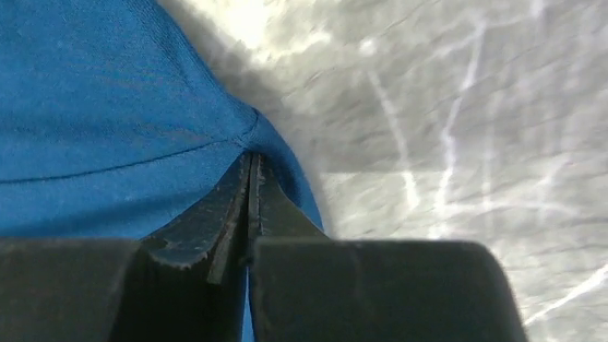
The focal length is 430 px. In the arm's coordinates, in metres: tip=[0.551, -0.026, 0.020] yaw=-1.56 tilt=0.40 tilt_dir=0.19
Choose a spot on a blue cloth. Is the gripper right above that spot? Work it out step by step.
Blue cloth: at (68, 114)
Going straight down, the gripper lands at: (252, 164)
Error right in the picture: about -0.061 m
Error up in the picture: about 0.019 m
Picture right, in the arm's axes = (cos(yaw), sin(yaw)) = (cos(-1.56), sin(-1.56)) = (0.011, -1.000)
Picture up, in the arm's axes = (-sin(yaw), cos(yaw)) = (1.000, 0.011)
Move = error right * picture right + error up * picture up = -0.061 * (0.011, -1.000) + 0.019 * (1.000, 0.011) = (0.018, 0.061) m
New position = tip + move = (0.551, -0.026) + (0.018, 0.061) = (0.569, 0.035) m
Distance to move = sqrt(0.018^2 + 0.061^2) = 0.064 m
Lined up (within 0.02 m)? 0.064 >= 0.02, so no
